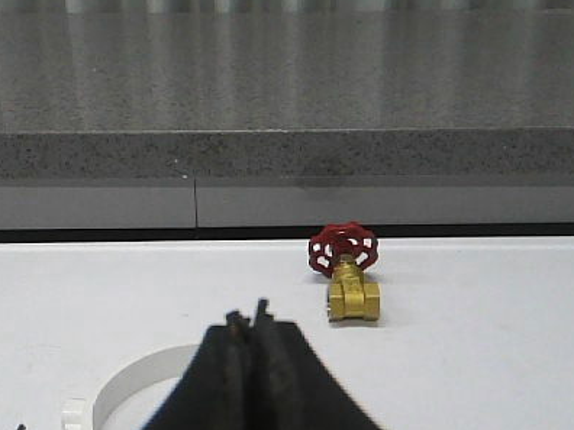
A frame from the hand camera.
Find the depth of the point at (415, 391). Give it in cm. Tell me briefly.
Roughly 42.2cm from the viewpoint.
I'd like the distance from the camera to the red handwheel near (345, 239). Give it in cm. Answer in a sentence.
I'd say 51.9cm.
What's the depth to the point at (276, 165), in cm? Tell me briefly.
About 57.7cm from the camera.
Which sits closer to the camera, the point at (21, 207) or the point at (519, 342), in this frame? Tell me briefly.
Looks like the point at (519, 342).
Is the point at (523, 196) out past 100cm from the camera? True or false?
False.
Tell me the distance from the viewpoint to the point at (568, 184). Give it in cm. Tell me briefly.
Around 59.7cm.
